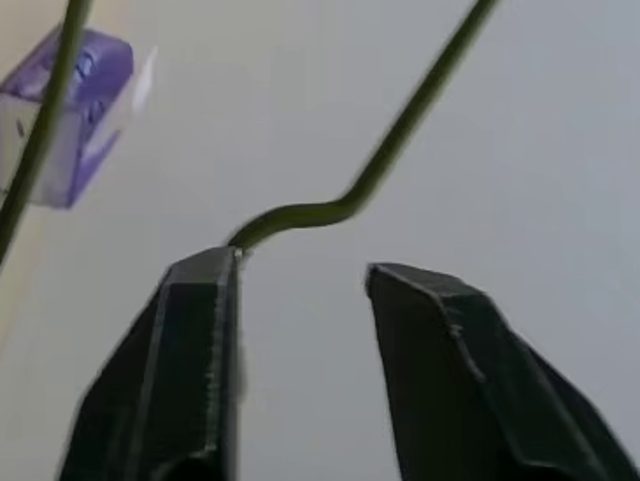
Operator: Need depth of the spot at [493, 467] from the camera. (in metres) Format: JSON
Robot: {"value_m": 0.065}
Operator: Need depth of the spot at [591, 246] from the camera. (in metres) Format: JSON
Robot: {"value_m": 0.697}
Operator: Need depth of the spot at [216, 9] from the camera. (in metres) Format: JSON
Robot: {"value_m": 0.730}
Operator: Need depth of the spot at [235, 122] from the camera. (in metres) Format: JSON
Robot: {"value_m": 0.715}
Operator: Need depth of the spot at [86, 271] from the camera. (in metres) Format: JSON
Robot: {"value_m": 0.669}
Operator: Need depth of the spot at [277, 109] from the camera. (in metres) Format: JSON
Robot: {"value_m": 0.723}
